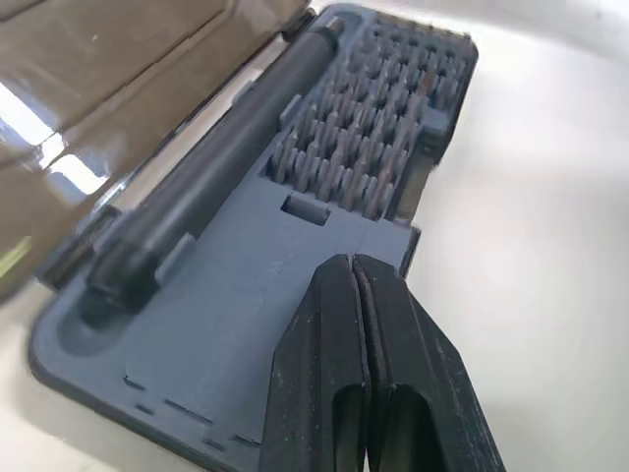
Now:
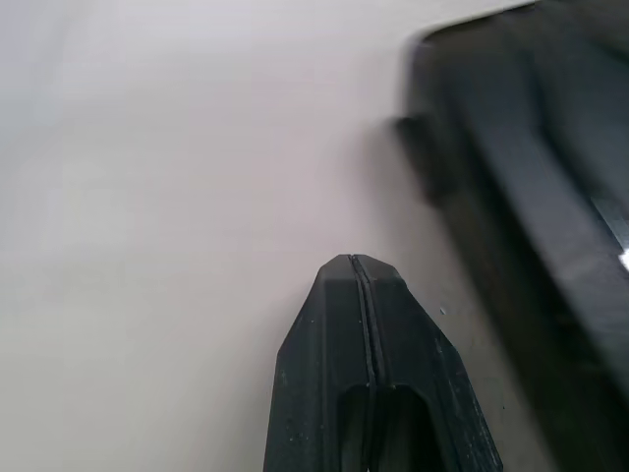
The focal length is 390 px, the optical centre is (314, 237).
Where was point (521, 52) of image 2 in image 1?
out of view
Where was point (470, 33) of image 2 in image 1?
out of view
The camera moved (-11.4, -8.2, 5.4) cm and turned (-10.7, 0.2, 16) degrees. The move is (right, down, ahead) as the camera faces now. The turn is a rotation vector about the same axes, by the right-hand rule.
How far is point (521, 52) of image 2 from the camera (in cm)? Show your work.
Same point in image 1: out of view, so can't triangulate
Depth by eye ≈ 8.8 cm
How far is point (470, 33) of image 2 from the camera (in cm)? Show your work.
Same point in image 1: out of view, so can't triangulate
Depth by eye ≈ 9.2 cm
